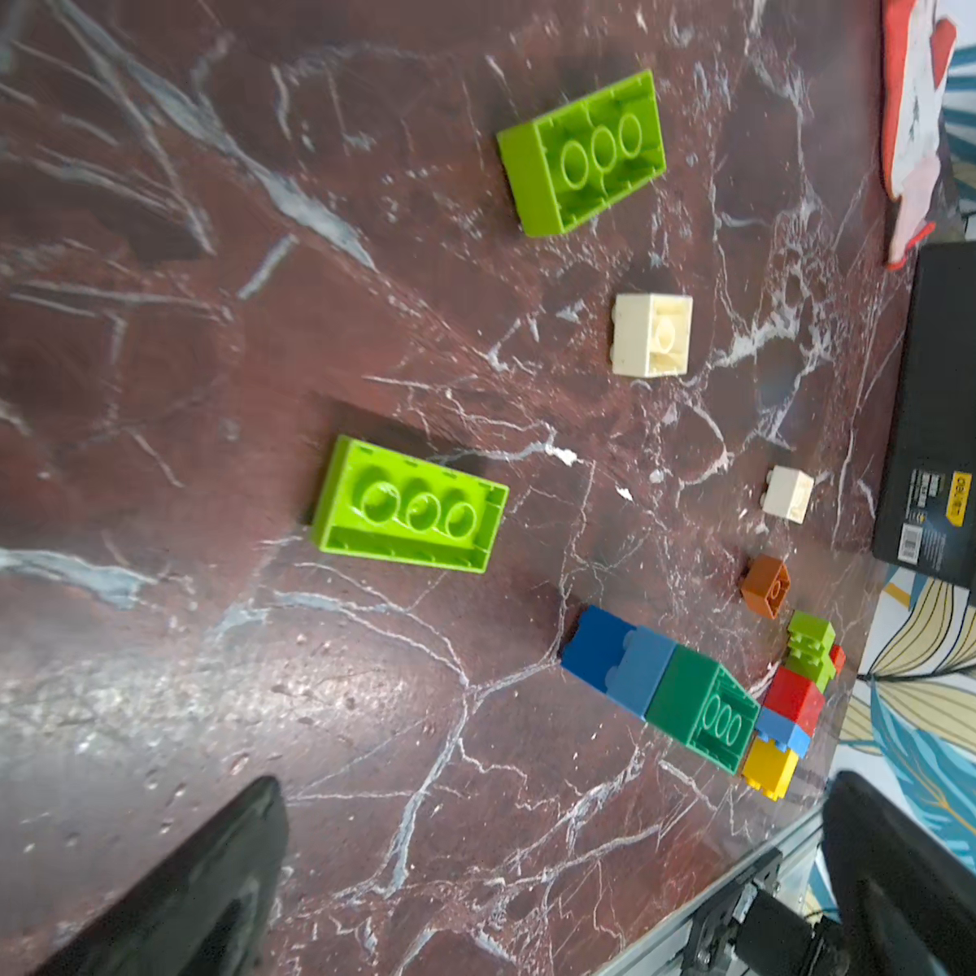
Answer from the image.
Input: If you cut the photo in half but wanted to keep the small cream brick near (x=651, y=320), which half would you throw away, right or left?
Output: left
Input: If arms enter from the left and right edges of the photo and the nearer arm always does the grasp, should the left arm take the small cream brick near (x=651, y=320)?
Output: no
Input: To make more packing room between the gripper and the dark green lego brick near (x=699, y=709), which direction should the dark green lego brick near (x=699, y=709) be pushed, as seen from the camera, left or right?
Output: right
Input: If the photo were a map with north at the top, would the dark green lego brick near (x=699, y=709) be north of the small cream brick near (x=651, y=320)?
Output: no
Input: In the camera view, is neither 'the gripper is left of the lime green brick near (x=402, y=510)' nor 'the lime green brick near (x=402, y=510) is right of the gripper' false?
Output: no
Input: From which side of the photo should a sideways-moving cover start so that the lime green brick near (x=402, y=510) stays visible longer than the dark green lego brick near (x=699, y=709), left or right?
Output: right
